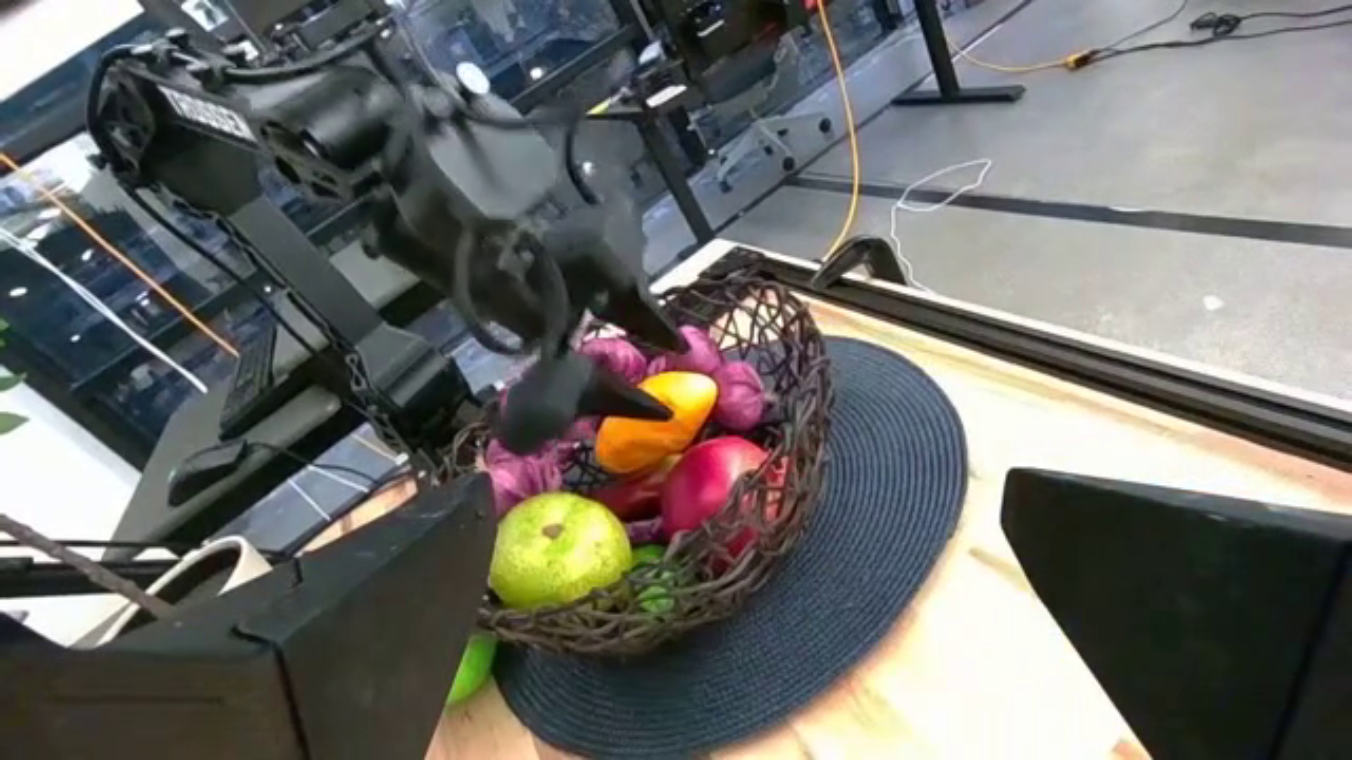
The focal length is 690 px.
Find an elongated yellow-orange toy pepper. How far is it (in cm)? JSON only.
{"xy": [636, 442], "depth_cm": 46.8}
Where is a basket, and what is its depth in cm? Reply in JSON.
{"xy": [687, 590], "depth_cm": 34.3}
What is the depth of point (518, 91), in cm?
339.4
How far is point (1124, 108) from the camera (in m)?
2.385
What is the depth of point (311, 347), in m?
1.003
